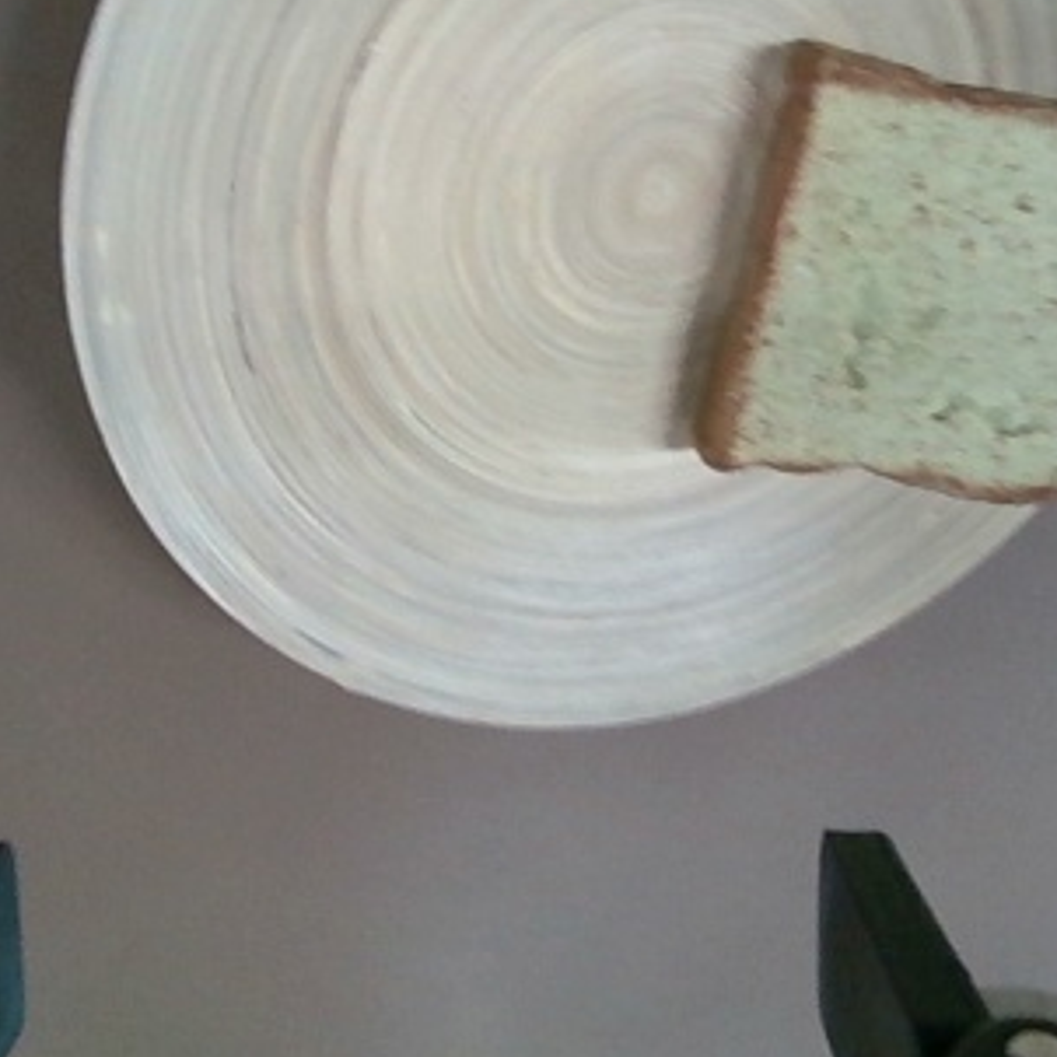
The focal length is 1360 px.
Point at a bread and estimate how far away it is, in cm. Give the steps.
Pixel: (1002, 299)
Endpoints: (953, 490), (1046, 98)
Size in the image = √((1046 − 953)² + (490 − 98)²) = 403 px
Actual size ≈ 11.1 cm
Distance = focal length × actual size / size in the image = 1360 × 11.1 / 403 = 37.5 cm
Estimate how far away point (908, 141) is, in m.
0.342
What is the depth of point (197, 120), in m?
0.289
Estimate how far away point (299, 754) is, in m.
0.416
